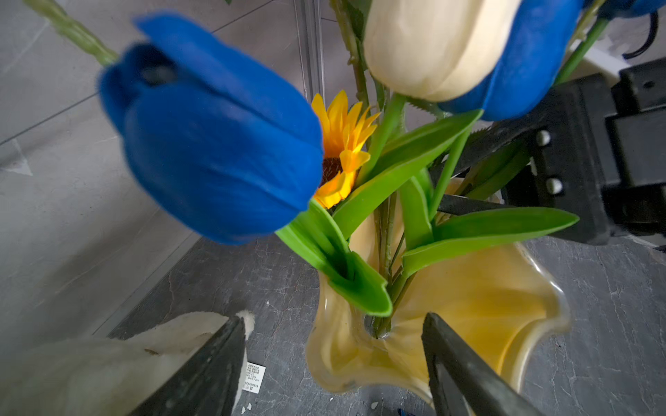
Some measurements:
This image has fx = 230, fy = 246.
If the end effector travels 0.02 meters straight along where it's pointed, does it stop short of the thin stem near (438, 192)?
[A] No
[B] Yes
Answer:
B
From the wrist camera view, is the thin stem near (438, 192) on the gripper's left side?
[A] Yes
[B] No
Answer:
B
Find how much the thin stem near (438, 192) is above or below the end effector axis, per the wrist camera.
[A] down 0.038 meters
[B] up 0.038 meters
Answer:
B
